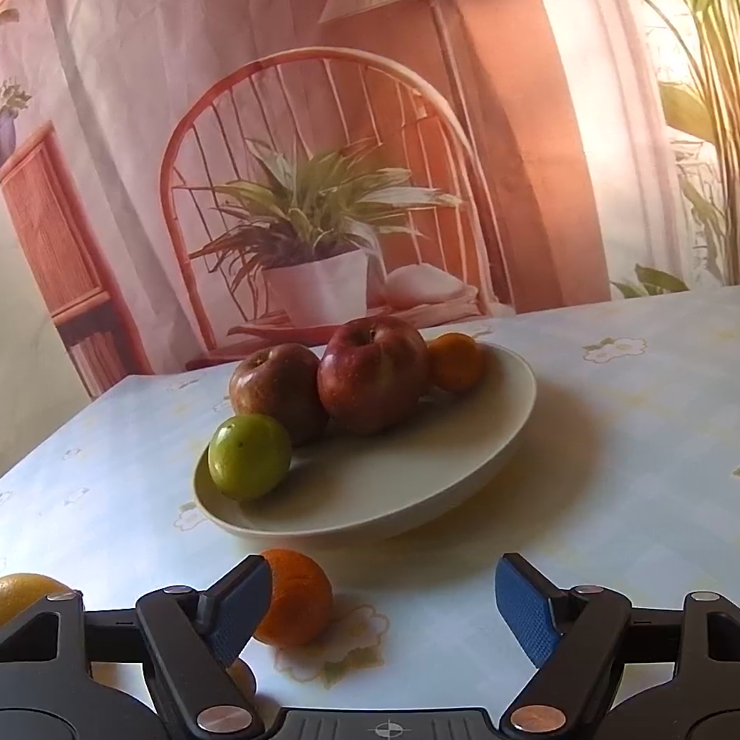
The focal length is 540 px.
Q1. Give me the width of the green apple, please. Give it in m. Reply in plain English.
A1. For the green apple, the width is 0.045m.

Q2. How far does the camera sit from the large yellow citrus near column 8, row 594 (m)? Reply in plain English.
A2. The estimated depth of the large yellow citrus near column 8, row 594 from the camera is 0.188m.

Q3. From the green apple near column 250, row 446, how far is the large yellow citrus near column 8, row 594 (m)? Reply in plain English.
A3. From the green apple near column 250, row 446 to the large yellow citrus near column 8, row 594 it is 0.144m.

